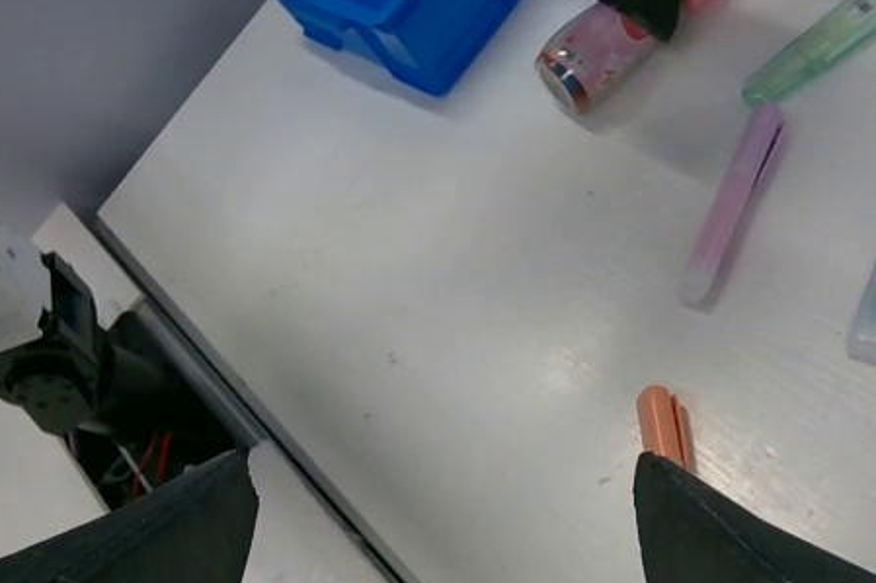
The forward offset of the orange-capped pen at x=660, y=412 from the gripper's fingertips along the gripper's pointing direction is 0.147 m.
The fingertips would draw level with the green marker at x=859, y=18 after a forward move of 0.332 m.
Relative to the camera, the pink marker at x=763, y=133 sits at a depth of 0.406 m.
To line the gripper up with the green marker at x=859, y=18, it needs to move 0.214 m right.
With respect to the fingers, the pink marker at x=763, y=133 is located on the right.
